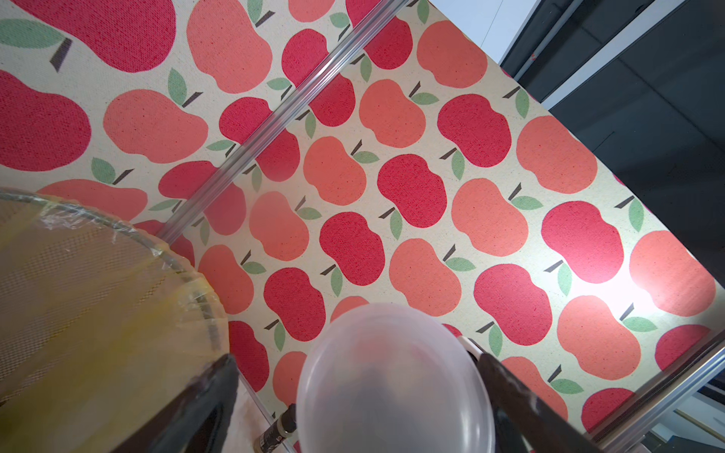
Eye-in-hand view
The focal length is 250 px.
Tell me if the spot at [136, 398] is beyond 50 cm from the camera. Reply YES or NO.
NO
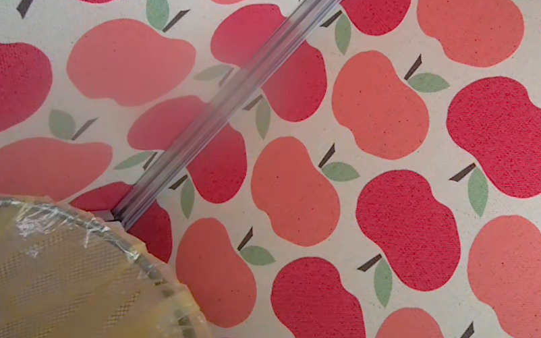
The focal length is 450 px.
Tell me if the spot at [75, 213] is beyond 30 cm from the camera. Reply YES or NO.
YES
